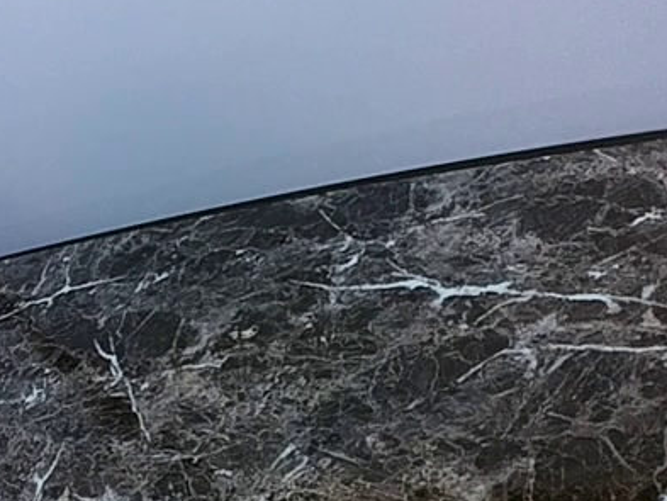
(1) Looking at this photo, is the spot at pixel 625,151 or the spot at pixel 97,138 farther from where the picture was taken?
Solution: spot at pixel 97,138
(2) Which is the closer of the two, the spot at pixel 494,22 or the spot at pixel 19,287?
Solution: spot at pixel 494,22
(3) Depth ordering question: the spot at pixel 501,133 in front of the spot at pixel 571,56 relative to the camera? True or false?
Solution: false
(4) So how far away from us is the spot at pixel 189,328 in this picture? Report lengths in centimeters. Round it. Number only.
Solution: 53
(5) need distance the spot at pixel 625,151 to the spot at pixel 19,287
Report lengths in centimeters. Round it. Number only.
Solution: 75
